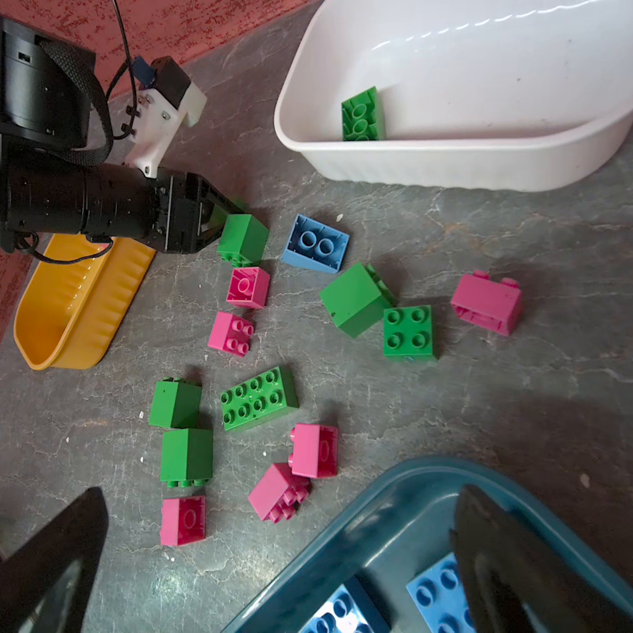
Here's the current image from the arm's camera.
Operator: Is the white bin near (x=459, y=164) or the teal bin near (x=377, y=494) located farther from the gripper's fingertips?
Robot: white bin
Operator: Left or right: which way does the small green brick near (x=242, y=238) travel to reach the teal bin near (x=377, y=494) in this shot?
Robot: right
Operator: Depth from the camera, the small green brick near (x=242, y=238) as reference: is the teal bin near (x=377, y=494) closer or farther?
Robot: closer
Operator: Which way, up or down in the image, would the teal bin near (x=377, y=494) have to slide to end up at the small green brick near (x=242, y=238)?
Robot: up
